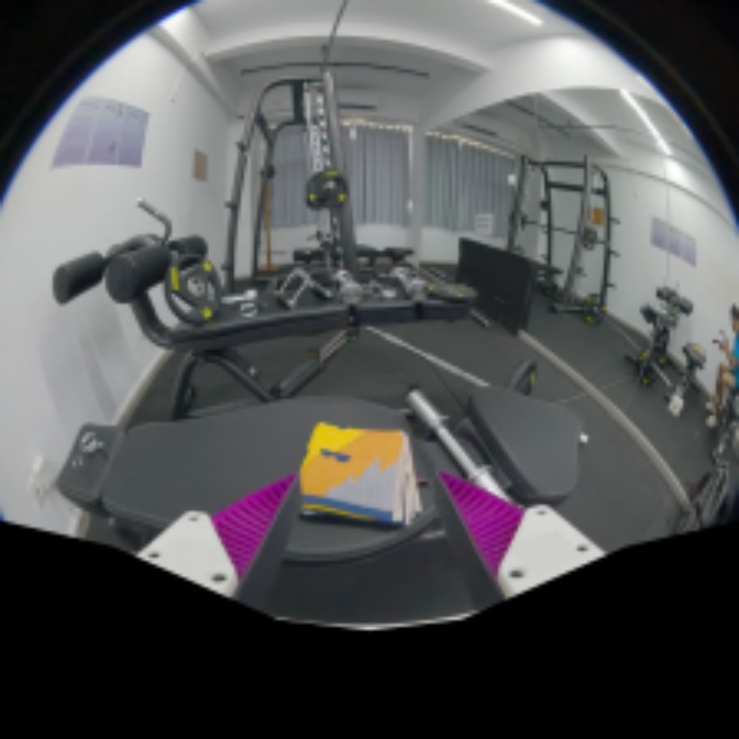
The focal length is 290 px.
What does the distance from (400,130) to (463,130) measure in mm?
1106

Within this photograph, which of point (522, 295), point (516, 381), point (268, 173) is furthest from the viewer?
point (268, 173)

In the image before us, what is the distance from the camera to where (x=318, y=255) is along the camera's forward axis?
8.479 ft

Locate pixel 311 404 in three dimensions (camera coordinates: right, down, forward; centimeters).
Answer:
(-12.6, 7.7, 61.6)

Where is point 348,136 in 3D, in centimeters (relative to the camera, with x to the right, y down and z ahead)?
(-35.3, -373.7, 351.4)

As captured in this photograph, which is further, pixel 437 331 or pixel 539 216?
pixel 539 216

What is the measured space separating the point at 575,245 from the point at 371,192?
10.656 ft

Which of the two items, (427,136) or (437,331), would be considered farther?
(427,136)

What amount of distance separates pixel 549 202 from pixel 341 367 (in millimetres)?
4835

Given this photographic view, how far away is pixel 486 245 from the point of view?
2599 mm

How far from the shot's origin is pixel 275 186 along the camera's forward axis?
3728 mm

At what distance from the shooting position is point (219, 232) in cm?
304.3

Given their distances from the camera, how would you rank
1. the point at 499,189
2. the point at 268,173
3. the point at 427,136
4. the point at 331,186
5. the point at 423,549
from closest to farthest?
the point at 423,549 < the point at 331,186 < the point at 268,173 < the point at 427,136 < the point at 499,189

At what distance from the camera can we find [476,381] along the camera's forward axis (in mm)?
1314

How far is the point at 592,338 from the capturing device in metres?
2.46

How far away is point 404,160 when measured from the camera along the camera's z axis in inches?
153.18

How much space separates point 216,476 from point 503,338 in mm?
2391

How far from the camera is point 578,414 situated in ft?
4.66

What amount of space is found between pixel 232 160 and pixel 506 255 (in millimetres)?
3685

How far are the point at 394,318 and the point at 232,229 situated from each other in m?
1.77

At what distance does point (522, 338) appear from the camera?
2.31m

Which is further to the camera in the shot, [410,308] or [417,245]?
[417,245]

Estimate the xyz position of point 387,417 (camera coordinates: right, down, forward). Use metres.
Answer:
(0.037, 0.101, 0.593)
